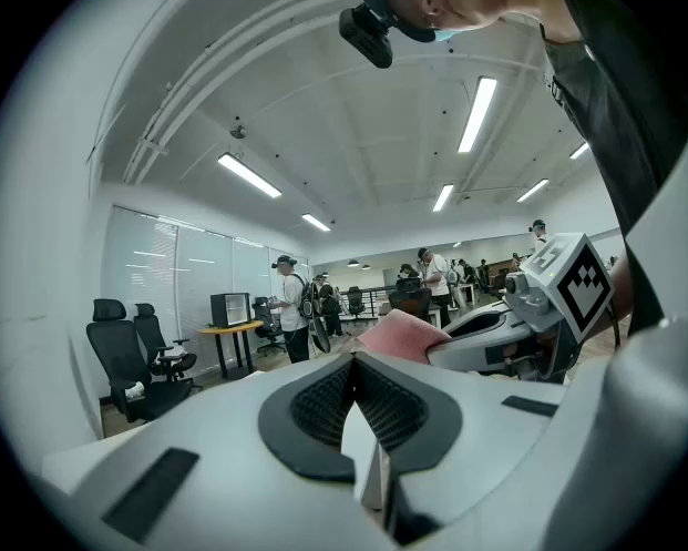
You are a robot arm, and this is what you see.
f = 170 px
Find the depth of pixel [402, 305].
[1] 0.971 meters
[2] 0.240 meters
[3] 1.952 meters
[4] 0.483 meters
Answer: 3
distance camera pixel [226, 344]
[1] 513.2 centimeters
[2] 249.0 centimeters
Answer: 2
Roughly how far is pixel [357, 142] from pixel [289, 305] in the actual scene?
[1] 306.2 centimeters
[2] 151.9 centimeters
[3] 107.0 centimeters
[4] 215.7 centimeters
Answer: 1
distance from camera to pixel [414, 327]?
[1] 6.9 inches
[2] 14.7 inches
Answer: 1
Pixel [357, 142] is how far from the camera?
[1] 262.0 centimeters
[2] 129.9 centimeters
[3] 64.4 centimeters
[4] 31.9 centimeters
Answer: 1
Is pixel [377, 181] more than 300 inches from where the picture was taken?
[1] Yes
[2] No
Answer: 2
